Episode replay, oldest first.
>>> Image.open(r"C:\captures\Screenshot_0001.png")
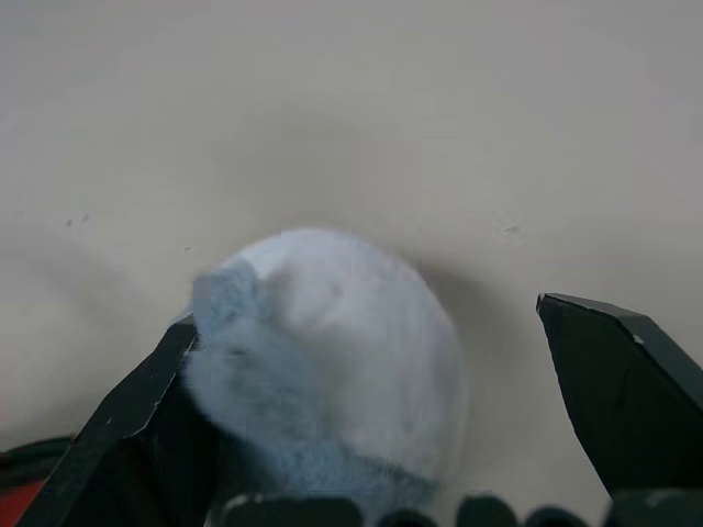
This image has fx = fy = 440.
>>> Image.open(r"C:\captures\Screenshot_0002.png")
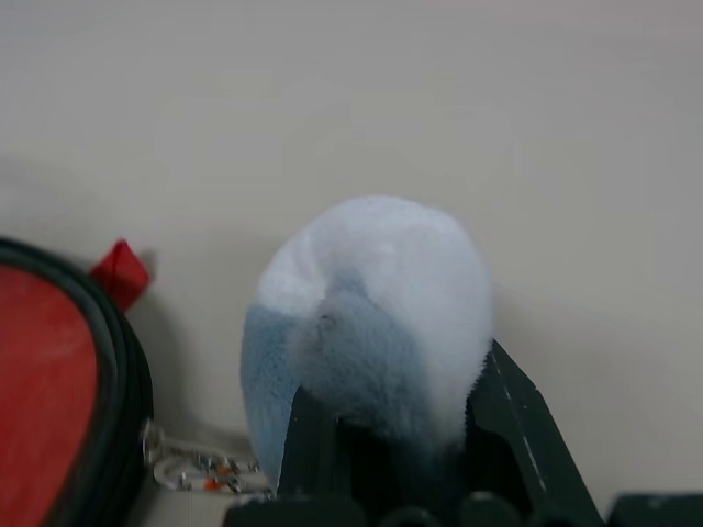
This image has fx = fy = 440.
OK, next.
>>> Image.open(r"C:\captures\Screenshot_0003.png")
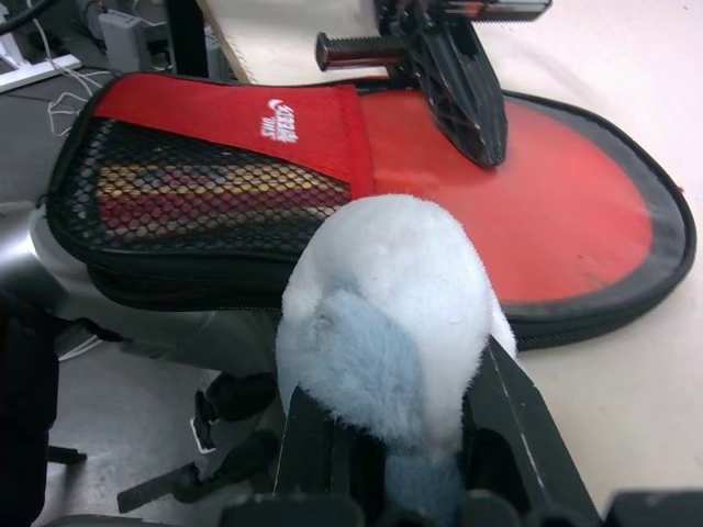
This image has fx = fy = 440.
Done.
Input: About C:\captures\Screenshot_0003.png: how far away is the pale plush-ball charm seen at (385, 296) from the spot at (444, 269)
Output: 1.2 cm
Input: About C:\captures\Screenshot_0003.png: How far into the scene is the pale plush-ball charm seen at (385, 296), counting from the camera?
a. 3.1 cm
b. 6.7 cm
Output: b
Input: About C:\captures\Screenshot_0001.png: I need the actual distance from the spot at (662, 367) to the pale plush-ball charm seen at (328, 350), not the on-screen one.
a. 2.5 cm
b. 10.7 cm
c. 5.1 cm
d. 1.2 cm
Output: c
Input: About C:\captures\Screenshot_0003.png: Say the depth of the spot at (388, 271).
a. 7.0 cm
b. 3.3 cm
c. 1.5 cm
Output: a
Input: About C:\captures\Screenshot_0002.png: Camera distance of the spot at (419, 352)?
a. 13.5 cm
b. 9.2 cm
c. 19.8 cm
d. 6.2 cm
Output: d
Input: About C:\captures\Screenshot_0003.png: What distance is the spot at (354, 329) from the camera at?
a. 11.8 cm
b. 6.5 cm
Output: b
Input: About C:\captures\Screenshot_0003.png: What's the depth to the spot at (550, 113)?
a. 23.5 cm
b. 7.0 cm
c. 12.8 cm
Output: a
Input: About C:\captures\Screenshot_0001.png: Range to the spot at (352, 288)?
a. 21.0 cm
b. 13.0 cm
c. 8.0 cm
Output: c
